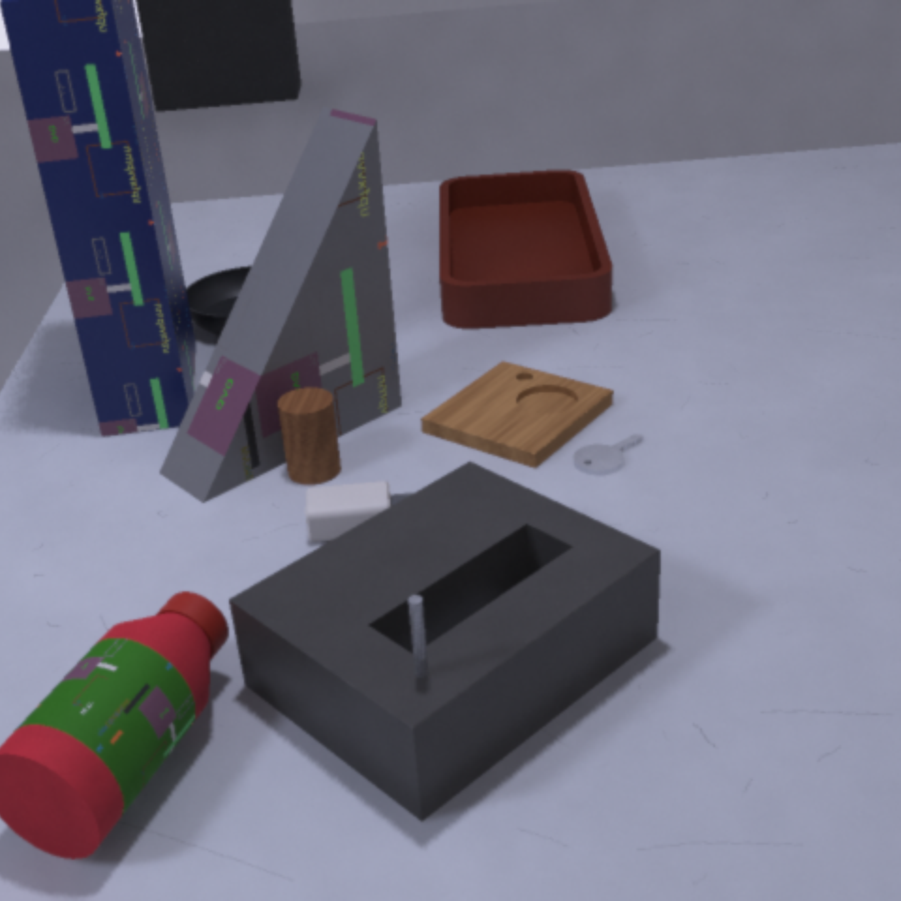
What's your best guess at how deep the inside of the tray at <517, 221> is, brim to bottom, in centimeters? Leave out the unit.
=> 2.4
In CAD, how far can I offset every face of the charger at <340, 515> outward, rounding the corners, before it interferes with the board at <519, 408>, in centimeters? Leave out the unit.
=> 6.5
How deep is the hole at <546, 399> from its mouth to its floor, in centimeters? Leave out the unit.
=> 0.5
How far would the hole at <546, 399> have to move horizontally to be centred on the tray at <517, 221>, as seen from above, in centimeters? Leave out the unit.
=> 23.1
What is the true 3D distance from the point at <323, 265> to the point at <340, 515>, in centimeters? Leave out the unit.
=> 13.8
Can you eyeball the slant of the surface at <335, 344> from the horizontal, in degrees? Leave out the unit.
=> 90
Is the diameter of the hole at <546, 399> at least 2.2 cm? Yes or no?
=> Yes
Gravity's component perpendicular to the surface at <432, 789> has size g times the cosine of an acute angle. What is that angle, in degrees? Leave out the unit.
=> 90
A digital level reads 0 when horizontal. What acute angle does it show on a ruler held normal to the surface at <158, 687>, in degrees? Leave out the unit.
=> 39
